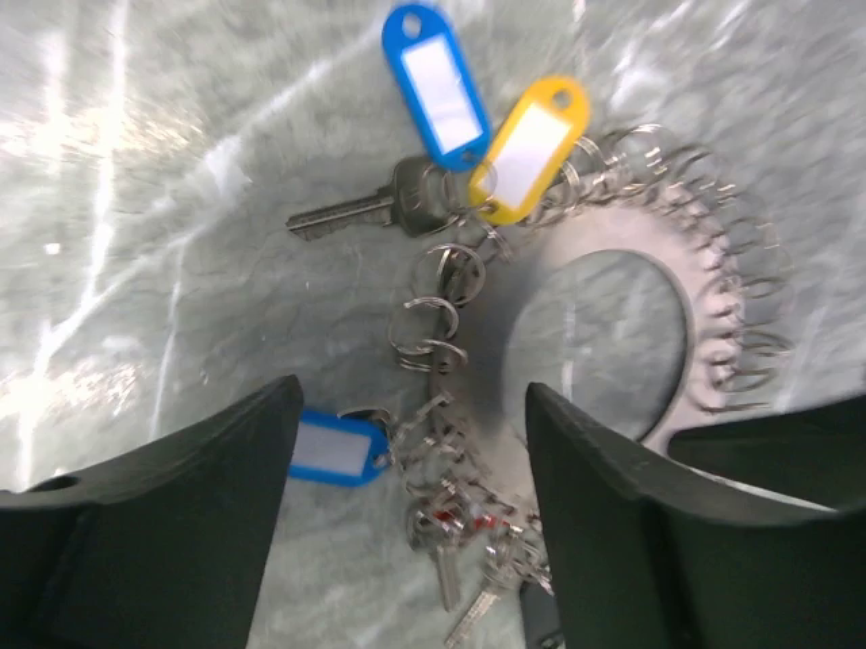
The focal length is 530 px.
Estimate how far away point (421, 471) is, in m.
0.187
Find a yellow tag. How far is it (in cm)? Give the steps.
Location: (536, 138)
Edge pixels: (487, 218), (573, 80)
Apparent span = sqrt((573 - 487)^2 + (218 - 80)^2) = 163 px
Actual span: about 5.1 cm
Depth = focal length * actual span / apparent span = 530 * 5.1 / 163 = 16.6 cm
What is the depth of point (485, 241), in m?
0.174
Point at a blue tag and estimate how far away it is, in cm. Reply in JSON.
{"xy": [422, 50], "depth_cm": 15.1}
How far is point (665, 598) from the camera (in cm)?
6.1
